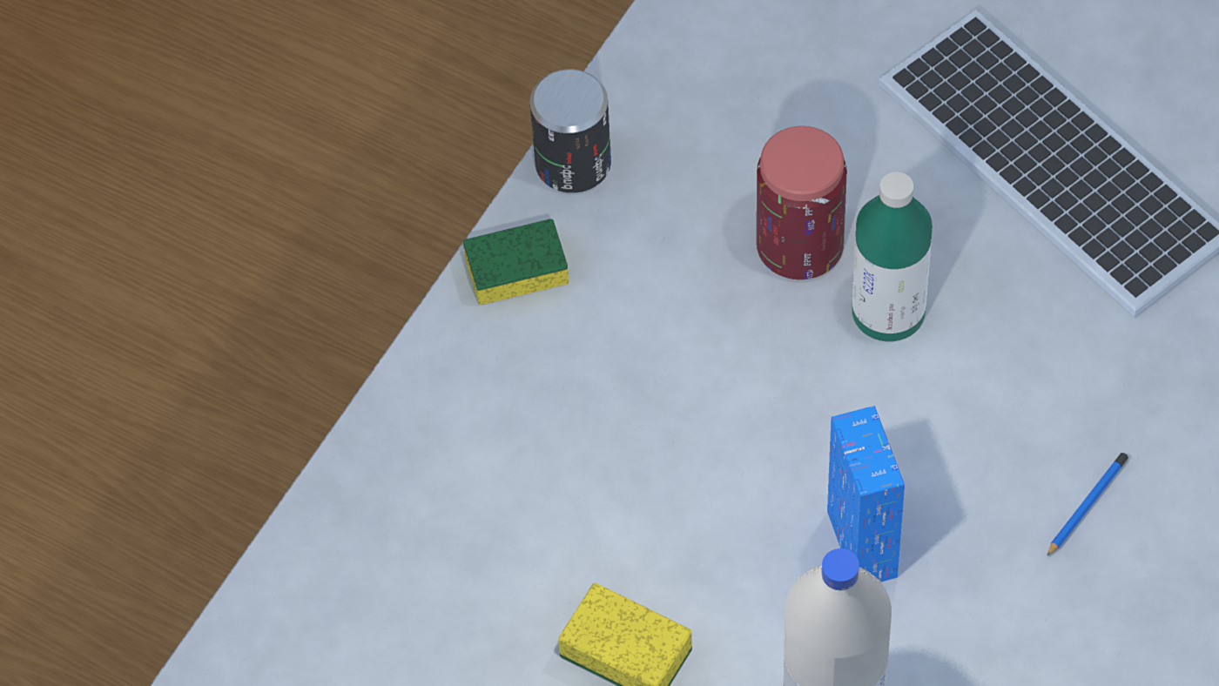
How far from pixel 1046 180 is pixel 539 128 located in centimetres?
49.0

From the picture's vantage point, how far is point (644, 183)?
3453 mm

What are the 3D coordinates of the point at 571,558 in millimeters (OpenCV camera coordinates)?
(-34, 196, 3238)

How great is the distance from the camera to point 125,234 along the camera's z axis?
4.259m

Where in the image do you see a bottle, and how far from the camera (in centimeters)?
(892, 261), 323.3 centimeters

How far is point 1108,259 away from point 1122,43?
269mm

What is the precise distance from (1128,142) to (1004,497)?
1.372 ft

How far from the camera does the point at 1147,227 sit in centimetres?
338.8

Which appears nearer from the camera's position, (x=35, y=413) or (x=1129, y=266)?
(x=1129, y=266)

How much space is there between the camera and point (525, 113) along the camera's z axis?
4.334 meters

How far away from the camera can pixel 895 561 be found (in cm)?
318.9

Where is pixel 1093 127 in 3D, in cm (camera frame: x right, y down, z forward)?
(46.8, -20.9, 345.1)

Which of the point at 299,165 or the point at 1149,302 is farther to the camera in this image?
the point at 299,165

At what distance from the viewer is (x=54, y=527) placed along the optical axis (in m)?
4.050

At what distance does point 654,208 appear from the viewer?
3438mm

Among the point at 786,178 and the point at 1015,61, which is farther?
the point at 1015,61

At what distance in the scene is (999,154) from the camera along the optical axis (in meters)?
3.437

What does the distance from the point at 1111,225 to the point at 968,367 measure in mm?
206
